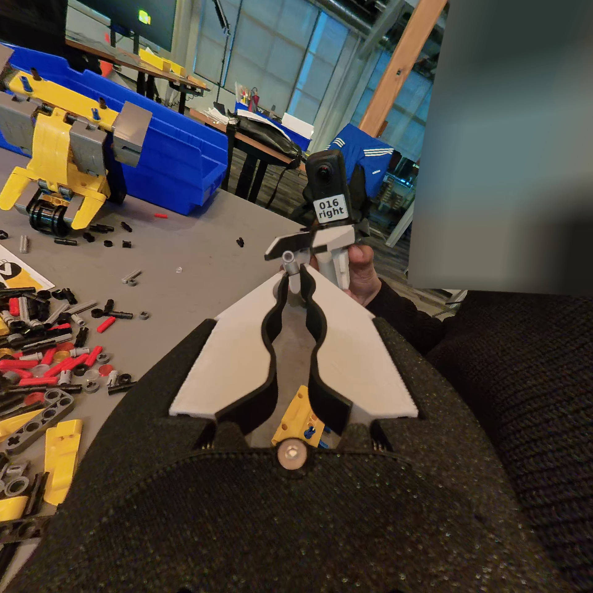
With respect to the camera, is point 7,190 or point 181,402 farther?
point 7,190

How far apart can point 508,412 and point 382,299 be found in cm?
19.6

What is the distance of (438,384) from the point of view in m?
0.071

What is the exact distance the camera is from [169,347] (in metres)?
0.206

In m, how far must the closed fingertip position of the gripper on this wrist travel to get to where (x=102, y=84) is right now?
0.568

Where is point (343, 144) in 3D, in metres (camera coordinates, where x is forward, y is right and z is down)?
(2.086, 0.395, -1.278)

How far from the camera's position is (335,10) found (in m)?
4.360

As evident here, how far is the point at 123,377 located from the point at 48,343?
0.164ft

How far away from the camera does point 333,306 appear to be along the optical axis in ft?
0.337

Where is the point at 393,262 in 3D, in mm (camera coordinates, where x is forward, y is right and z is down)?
(3392, 1324, -461)

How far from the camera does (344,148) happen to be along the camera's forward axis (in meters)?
2.088

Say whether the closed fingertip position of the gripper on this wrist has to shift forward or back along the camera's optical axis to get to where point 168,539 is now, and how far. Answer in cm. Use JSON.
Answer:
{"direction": "back", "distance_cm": 11.2}

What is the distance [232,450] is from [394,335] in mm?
63

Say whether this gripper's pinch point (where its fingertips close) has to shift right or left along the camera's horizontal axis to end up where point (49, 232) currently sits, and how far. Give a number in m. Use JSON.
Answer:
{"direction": "left", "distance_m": 0.240}

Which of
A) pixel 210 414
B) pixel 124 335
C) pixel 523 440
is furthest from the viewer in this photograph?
pixel 124 335

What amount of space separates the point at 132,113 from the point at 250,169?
4.836 feet

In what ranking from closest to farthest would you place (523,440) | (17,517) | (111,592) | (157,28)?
(111,592)
(17,517)
(523,440)
(157,28)

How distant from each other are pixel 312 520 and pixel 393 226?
17.449 feet

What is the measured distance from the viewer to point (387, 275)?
2.915 m

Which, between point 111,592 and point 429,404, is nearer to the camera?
point 111,592

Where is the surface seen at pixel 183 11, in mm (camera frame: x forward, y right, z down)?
(4819, -2187, -5519)

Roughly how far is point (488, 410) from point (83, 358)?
27.1 cm

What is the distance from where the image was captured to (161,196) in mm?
368

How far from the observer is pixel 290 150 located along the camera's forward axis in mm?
1445

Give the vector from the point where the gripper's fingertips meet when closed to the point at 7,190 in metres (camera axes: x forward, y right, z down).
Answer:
(0.072, -0.261, -0.082)

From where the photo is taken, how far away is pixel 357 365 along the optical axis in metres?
0.077
